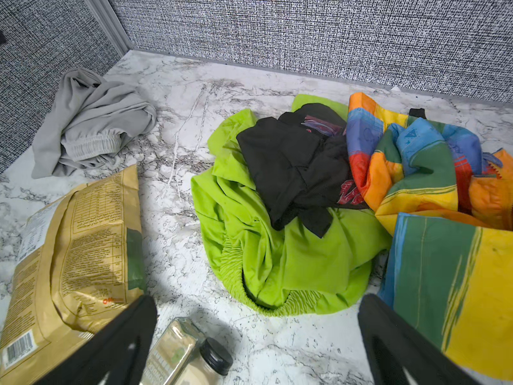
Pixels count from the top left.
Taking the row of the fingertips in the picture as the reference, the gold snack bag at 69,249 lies above it.
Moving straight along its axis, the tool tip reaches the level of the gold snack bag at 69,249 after 17 centimetres.
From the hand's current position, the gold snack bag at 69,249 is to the left.
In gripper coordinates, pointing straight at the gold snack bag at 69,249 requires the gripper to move down.
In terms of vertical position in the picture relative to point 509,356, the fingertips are further up.
